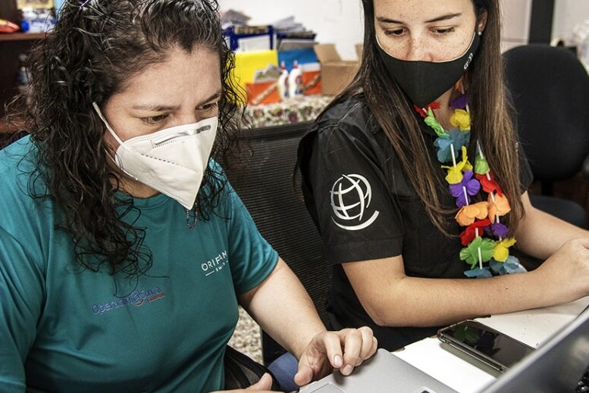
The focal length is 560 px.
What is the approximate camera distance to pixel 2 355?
731 mm

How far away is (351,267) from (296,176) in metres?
0.30

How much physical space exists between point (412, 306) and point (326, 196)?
26 centimetres

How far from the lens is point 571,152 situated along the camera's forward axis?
2071 mm

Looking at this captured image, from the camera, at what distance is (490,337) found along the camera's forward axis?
2.82 ft

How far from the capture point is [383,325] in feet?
3.47

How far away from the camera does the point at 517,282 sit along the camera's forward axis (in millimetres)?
977

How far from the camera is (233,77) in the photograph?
107 centimetres

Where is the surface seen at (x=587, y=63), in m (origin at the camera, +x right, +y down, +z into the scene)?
(1.63, -0.74, 2.98)

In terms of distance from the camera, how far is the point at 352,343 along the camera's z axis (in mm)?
805

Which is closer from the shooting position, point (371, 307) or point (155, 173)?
point (155, 173)

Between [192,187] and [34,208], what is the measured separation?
0.23 meters

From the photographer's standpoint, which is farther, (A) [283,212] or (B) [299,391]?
(A) [283,212]

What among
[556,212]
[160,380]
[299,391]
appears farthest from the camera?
[556,212]

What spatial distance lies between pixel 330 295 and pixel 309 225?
0.18 meters

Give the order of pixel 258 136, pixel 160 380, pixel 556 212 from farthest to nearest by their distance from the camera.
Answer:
pixel 556 212 > pixel 258 136 > pixel 160 380

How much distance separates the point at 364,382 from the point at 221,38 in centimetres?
57

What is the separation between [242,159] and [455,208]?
0.46 meters

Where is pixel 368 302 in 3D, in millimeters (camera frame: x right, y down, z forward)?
(138, 198, 1043)

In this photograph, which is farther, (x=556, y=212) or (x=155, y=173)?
(x=556, y=212)

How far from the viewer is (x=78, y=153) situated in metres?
0.83

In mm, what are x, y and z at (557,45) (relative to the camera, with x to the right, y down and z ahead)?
(1396, -805, 2848)

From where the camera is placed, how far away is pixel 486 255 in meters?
1.13
